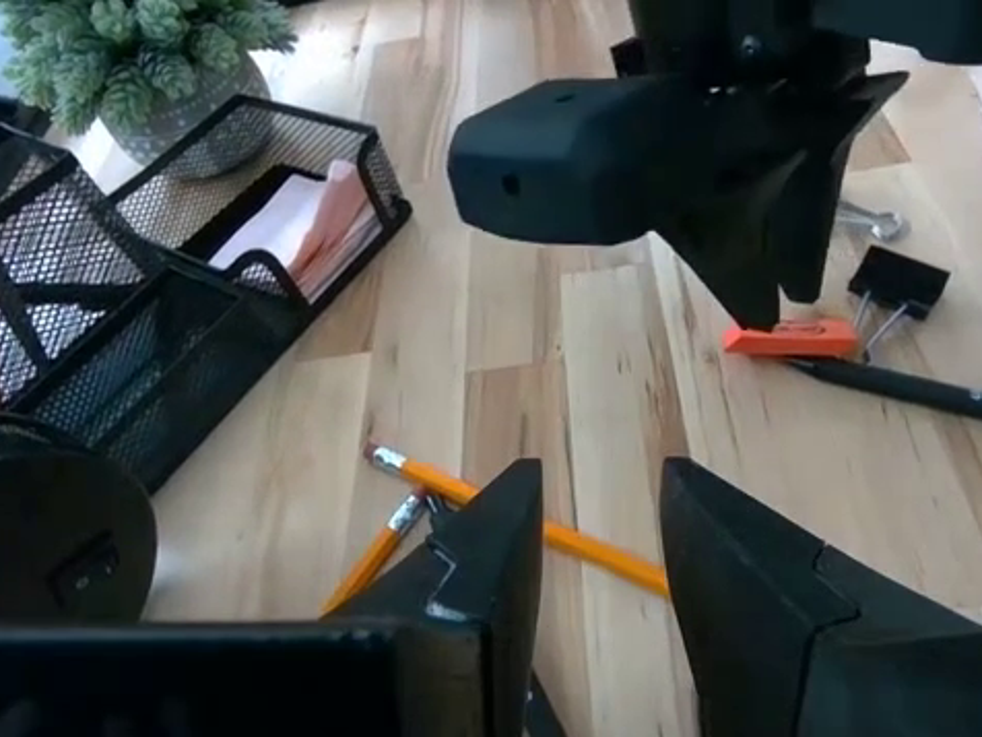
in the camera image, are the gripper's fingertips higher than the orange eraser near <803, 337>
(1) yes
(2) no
2
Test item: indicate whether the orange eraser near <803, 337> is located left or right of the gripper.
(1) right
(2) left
1
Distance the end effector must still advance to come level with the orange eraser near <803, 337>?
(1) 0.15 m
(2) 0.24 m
1
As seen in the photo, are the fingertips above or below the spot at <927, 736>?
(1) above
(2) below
1
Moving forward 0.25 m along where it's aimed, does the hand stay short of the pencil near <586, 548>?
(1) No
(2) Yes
1
